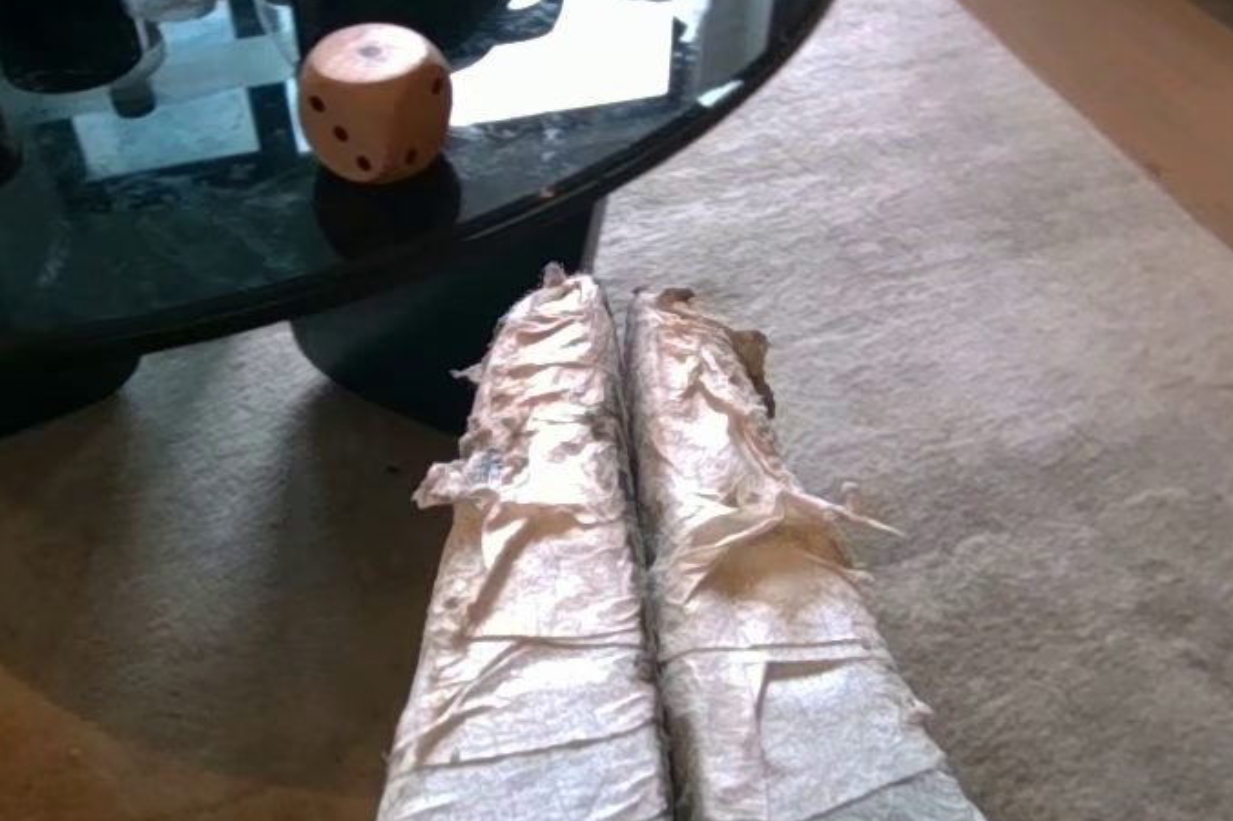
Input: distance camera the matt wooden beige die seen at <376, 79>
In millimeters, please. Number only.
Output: 470
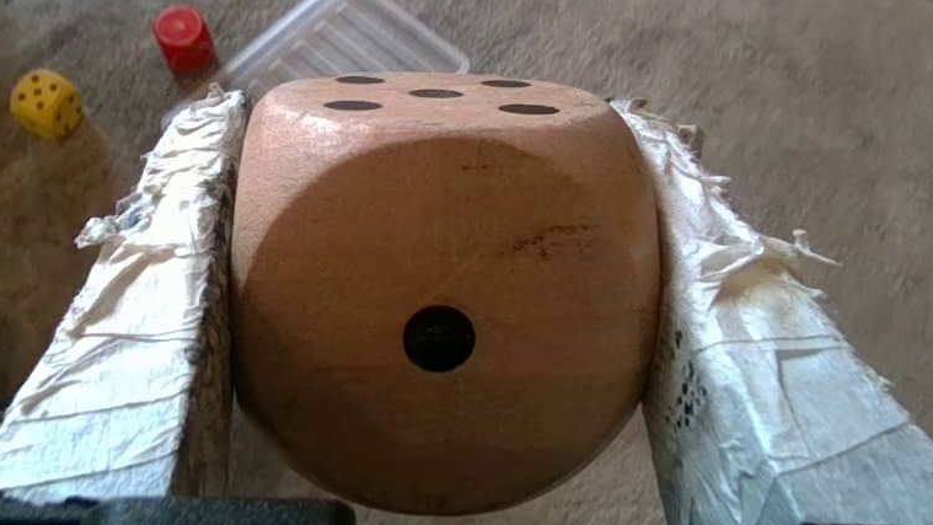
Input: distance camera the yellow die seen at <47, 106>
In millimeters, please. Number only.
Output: 772
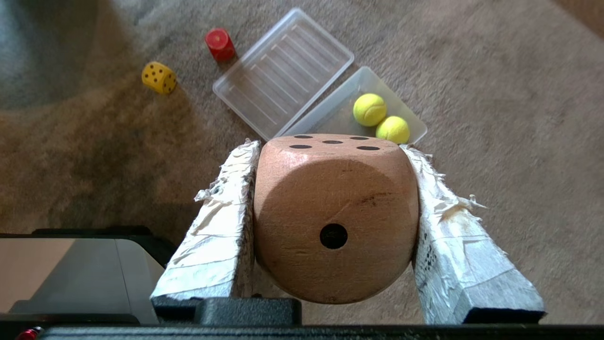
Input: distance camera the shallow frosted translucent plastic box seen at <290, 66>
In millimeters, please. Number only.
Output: 692
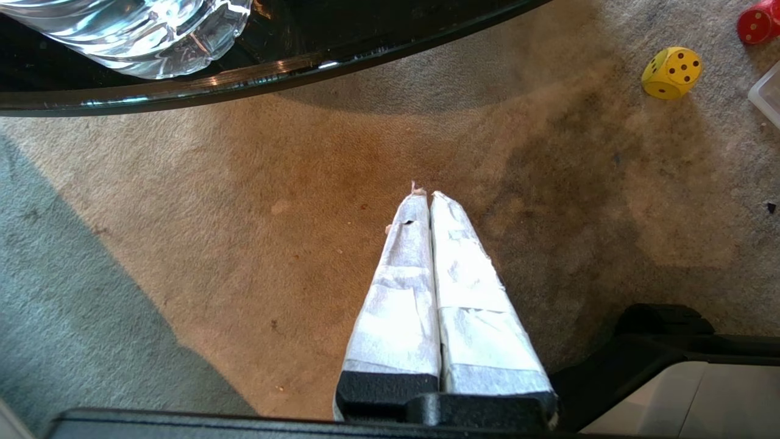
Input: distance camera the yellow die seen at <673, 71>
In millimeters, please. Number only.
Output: 527
